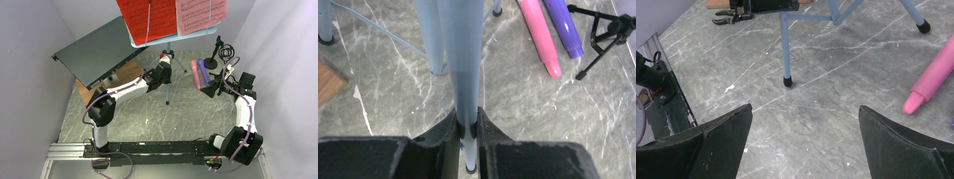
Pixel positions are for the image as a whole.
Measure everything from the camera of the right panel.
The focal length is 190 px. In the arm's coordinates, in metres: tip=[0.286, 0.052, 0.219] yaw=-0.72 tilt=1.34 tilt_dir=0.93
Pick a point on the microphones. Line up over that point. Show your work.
Microphones: at (948, 57)
Going straight down, the gripper lands at: (849, 147)
Offset right in the image ~ 0.180 m
Offset up in the image ~ 0.127 m
Image right, in the arm's axes = (cos(yaw), sin(yaw)) = (cos(-0.72), sin(-0.72)) = (0.752, -0.659)
Image up, in the arm's axes = (-sin(yaw), cos(yaw)) = (0.659, 0.752)
Move = offset right * image right + offset up * image up = 0.180 * (0.752, -0.659) + 0.127 * (0.659, 0.752) = (0.219, -0.023) m
Goal = tip + move = (0.286, 0.052) + (0.219, -0.023) = (0.505, 0.029) m
Distance to move = sqrt(0.219**2 + (-0.023)**2) = 0.220 m
Lined up before the move (within 0.02 m)? 0.220 >= 0.02, so no
